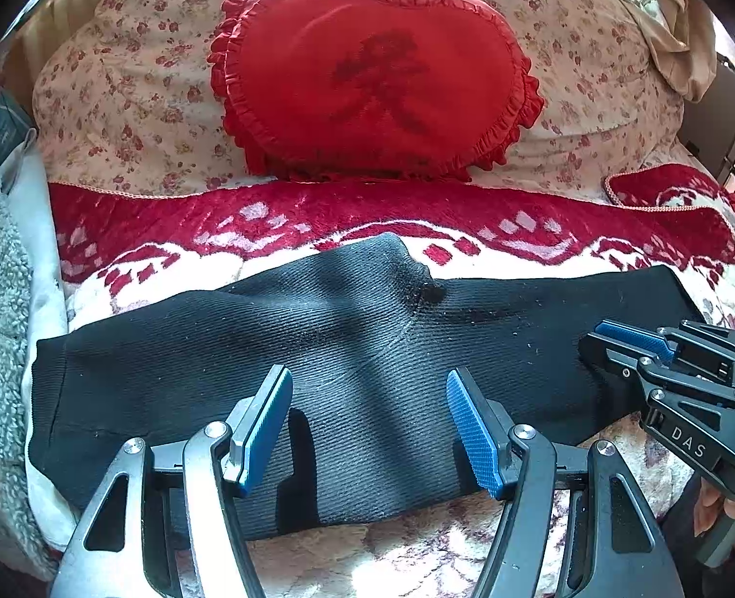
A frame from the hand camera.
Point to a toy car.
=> not visible
Find a red heart-shaped cushion. Give the pixel, then the depth in cm.
=> (x=373, y=80), 25.7 cm
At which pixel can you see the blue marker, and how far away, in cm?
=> not in frame
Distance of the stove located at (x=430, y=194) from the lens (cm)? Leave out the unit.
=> stove not visible
